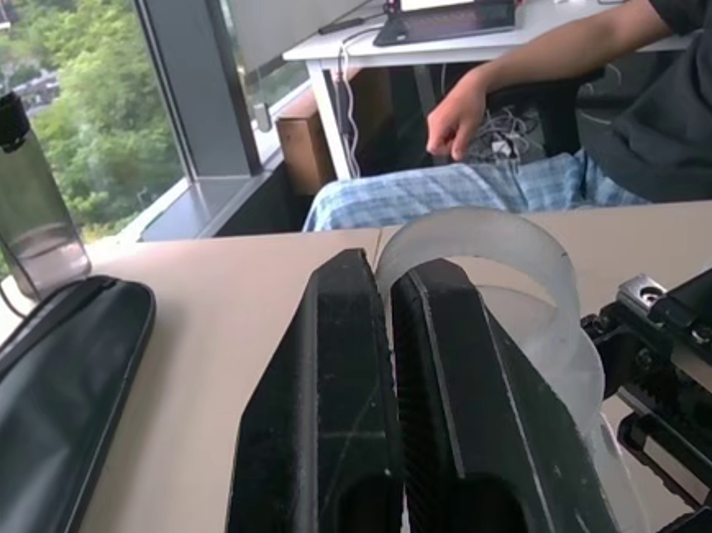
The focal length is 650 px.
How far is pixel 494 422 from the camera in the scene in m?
0.065

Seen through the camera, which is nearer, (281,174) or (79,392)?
(79,392)

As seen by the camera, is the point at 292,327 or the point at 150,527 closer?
the point at 292,327

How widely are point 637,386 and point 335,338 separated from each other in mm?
126

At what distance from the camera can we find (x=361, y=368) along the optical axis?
68 mm

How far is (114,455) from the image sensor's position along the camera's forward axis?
1.307 feet

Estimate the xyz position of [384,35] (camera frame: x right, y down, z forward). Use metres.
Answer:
(0.054, -0.421, 1.191)

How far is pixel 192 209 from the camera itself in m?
1.142

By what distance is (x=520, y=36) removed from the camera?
1107 mm

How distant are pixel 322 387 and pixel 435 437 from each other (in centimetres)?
1.2

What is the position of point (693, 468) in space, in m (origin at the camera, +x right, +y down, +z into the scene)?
(0.078, 0.047, 0.159)

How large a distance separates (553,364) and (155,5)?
1.288 metres

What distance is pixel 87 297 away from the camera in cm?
50.3

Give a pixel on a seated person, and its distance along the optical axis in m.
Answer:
(616, 68), 0.989 m

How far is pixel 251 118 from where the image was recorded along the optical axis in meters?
1.277

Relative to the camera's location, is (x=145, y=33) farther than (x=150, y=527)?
Yes

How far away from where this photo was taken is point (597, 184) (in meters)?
0.925

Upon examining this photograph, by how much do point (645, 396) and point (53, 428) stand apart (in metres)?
0.345
